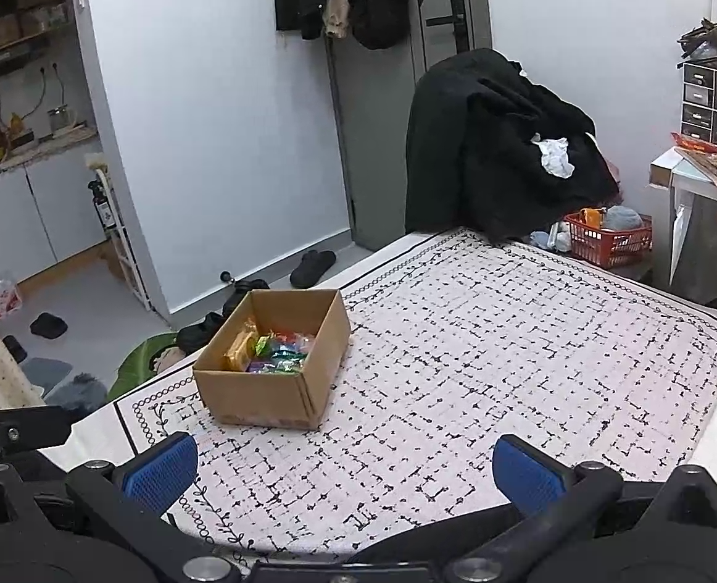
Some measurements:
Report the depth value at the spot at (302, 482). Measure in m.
~0.48 meters
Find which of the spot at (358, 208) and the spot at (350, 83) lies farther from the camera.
the spot at (358, 208)
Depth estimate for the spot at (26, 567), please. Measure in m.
~0.04 meters
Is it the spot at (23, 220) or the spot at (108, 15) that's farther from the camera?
the spot at (23, 220)
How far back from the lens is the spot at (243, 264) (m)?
~1.80 meters
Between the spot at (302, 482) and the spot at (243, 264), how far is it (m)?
~1.41 meters
